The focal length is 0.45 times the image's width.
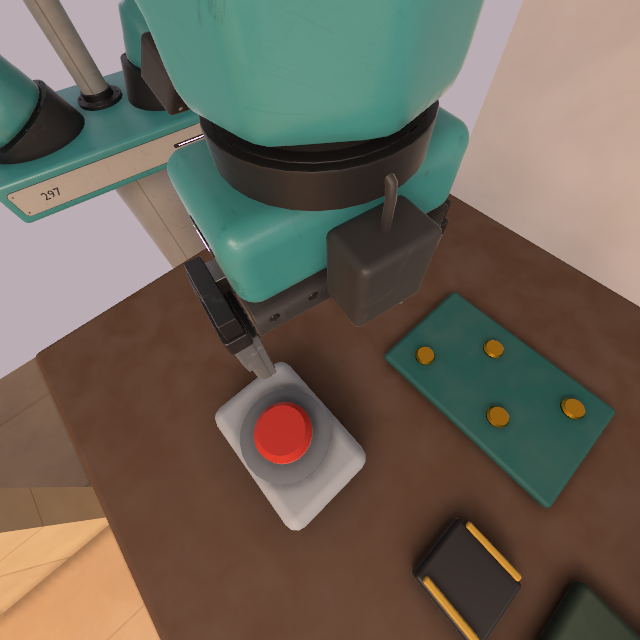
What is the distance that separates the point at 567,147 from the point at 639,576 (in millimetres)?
1136

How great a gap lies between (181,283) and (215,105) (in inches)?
15.37

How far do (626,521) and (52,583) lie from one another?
4.612 ft

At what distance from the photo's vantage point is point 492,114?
105.0 centimetres

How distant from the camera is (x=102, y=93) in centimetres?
62.4

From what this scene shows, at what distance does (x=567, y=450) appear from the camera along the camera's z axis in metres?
0.293

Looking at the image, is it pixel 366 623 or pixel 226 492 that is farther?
pixel 226 492

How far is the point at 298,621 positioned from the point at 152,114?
817mm

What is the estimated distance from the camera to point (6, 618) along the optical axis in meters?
0.891

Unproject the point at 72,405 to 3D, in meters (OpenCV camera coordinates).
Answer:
(-0.278, 0.096, 0.344)

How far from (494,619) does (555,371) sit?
0.760 feet

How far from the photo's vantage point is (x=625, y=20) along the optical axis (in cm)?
71.9

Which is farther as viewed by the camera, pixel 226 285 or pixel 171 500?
pixel 171 500

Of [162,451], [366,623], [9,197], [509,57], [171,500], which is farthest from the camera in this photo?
[509,57]

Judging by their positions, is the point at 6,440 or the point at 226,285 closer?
the point at 226,285

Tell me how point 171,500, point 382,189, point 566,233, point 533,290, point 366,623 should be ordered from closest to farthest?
point 382,189
point 366,623
point 171,500
point 533,290
point 566,233

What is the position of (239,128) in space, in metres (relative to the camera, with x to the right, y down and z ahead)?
(-0.017, -0.041, 0.066)

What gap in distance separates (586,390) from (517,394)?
7.1 cm

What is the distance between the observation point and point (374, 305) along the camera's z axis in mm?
107

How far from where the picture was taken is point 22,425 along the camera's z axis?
115.4 cm

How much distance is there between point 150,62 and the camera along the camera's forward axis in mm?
135

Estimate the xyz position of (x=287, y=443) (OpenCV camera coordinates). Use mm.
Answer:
(-26, 100, 248)

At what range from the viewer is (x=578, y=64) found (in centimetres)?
82.2
